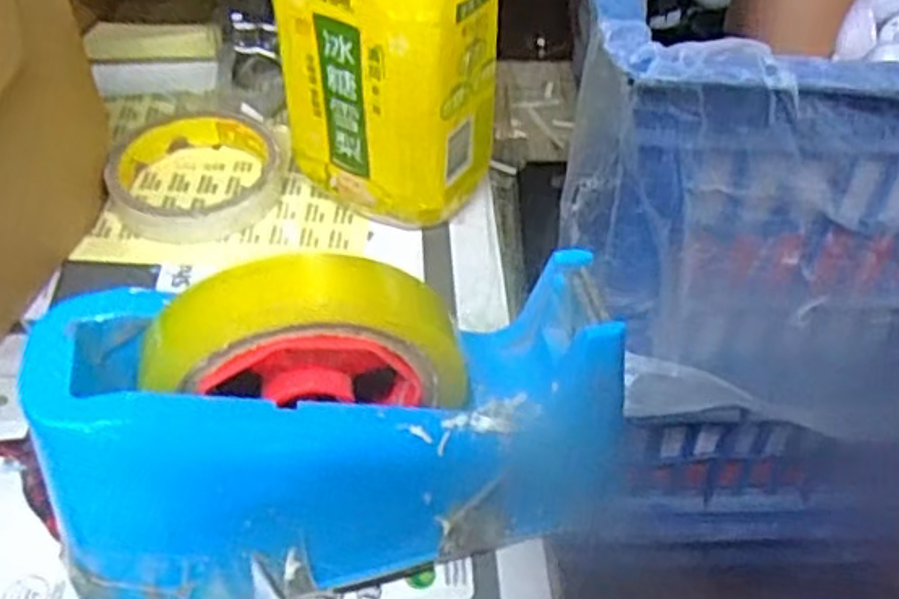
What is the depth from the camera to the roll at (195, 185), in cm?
48.6
